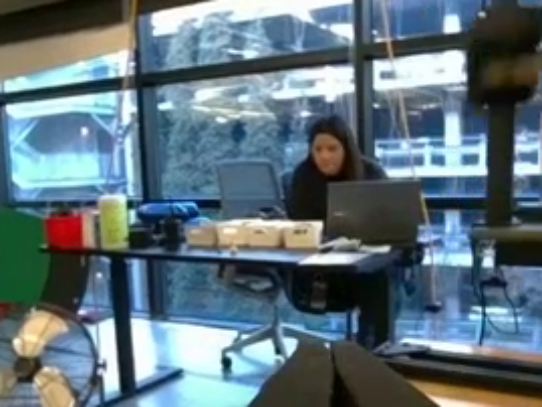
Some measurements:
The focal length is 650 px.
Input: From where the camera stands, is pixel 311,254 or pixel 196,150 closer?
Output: pixel 311,254
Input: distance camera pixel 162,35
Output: 13.7 ft
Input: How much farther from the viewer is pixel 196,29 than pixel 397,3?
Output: 1.9 ft
